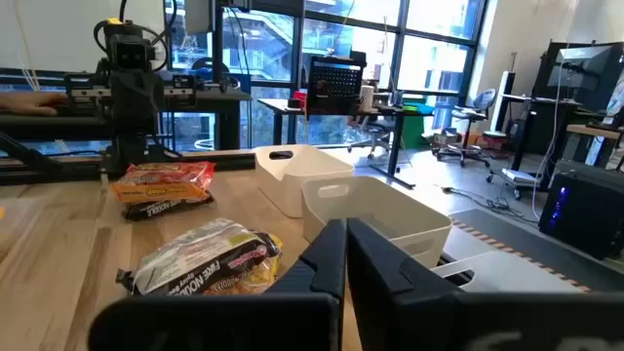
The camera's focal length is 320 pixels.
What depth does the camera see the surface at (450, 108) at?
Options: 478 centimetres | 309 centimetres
478 centimetres
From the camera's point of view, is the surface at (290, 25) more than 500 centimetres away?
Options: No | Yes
No
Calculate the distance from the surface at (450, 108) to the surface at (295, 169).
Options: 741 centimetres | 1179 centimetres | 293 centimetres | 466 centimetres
466 centimetres
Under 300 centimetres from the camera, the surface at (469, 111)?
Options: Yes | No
No
